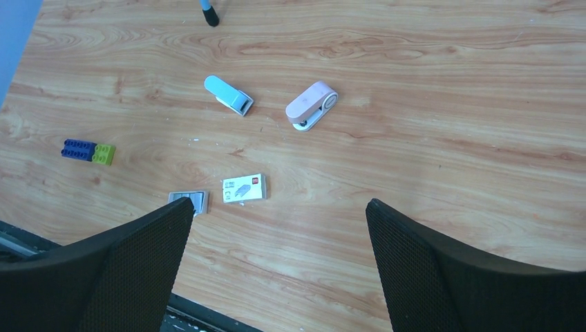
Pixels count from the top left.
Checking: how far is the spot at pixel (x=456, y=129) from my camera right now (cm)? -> 32.5cm
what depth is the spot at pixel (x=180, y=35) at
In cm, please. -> 49.8cm
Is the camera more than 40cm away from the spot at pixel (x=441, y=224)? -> no
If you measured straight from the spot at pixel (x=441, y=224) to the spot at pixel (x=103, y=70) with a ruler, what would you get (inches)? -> 23.8in
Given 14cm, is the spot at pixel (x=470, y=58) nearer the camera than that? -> no
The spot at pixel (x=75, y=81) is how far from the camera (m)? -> 0.566m
